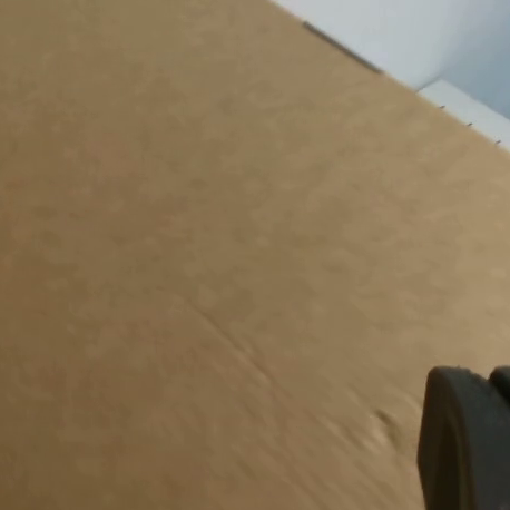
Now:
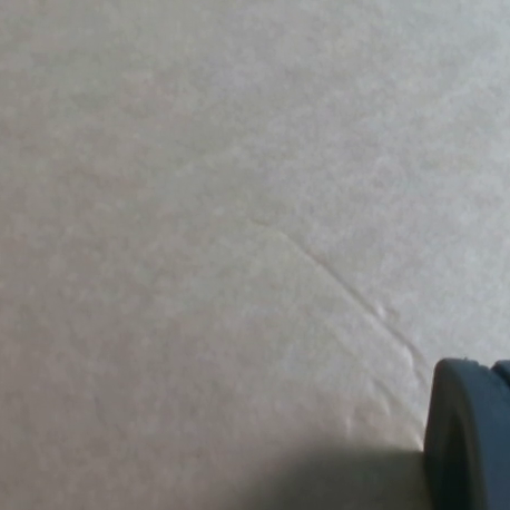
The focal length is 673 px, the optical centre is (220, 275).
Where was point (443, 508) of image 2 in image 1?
on the gripper
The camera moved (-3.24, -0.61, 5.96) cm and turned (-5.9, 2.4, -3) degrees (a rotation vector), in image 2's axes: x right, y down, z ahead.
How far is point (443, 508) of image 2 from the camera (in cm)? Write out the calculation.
Match in image 1: it moves with the camera, so can't triangulate
Depth by eye ≈ 10.4 cm
